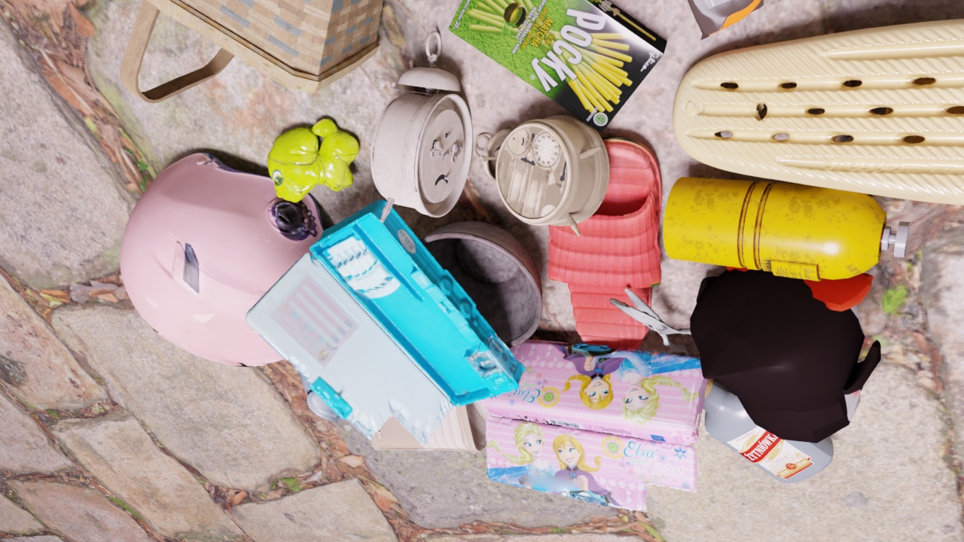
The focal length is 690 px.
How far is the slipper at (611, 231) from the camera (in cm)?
63.6
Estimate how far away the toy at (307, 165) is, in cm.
67.7
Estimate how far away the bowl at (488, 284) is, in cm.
68.3
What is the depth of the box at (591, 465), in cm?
68.6
